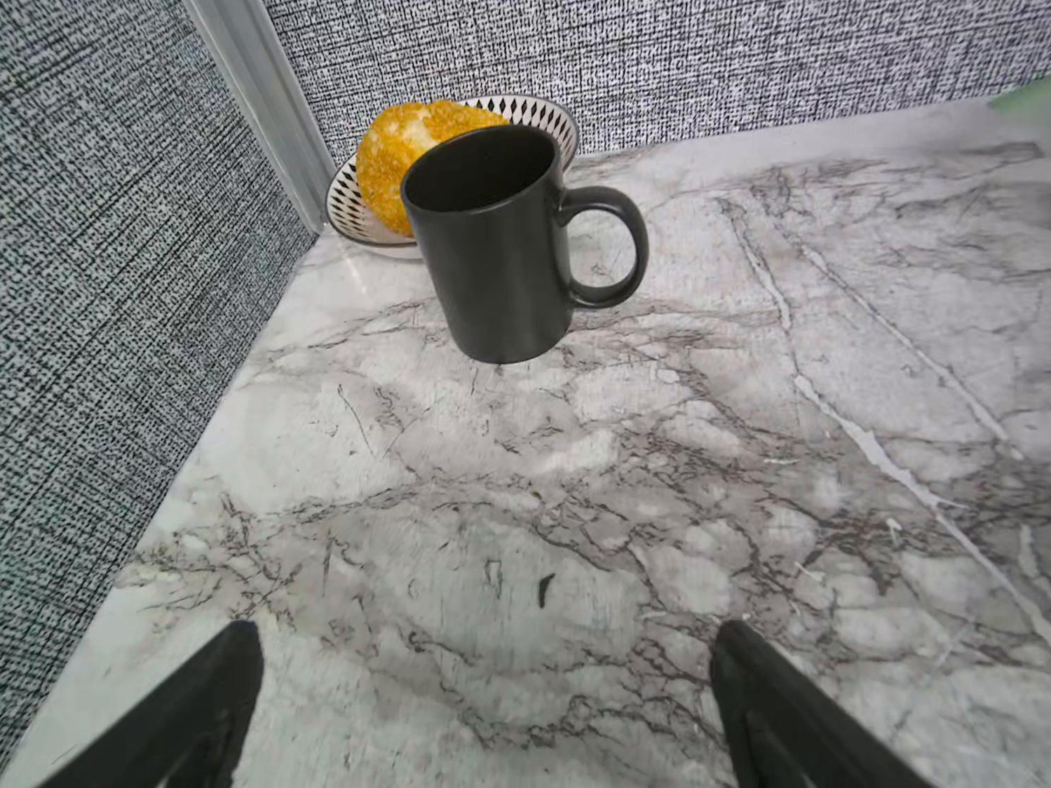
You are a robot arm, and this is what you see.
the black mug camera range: 0.227m
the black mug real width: 0.102m
